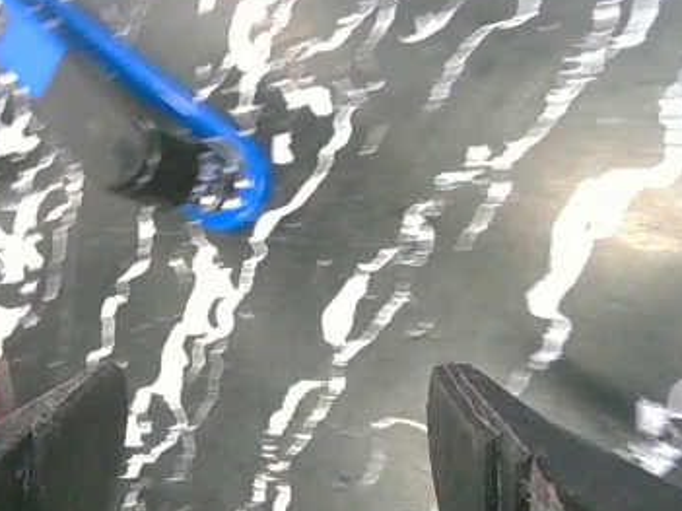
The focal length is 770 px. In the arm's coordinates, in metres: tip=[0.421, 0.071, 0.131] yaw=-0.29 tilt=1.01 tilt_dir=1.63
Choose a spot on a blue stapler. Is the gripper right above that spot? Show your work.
Blue stapler: at (146, 138)
Going straight down, the gripper lands at: (456, 354)
Error right in the picture ≈ -0.079 m
Error up in the picture ≈ 0.067 m
Picture right, in the arm's axes = (cos(yaw), sin(yaw)) = (cos(-0.29), sin(-0.29)) = (0.958, -0.286)
Picture up, in the arm's axes = (-sin(yaw), cos(yaw)) = (0.286, 0.958)
Move = error right · picture right + error up · picture up = -0.079 · (0.958, -0.286) + 0.067 · (0.286, 0.958) = (-0.057, 0.087) m
New position = tip + move = (0.421, 0.071) + (-0.057, 0.087) = (0.364, 0.158) m
Distance to move = √((-0.057)² + 0.087²) = 0.104 m
Lined up (within 0.02 m)? 0.104 ≥ 0.02, so no
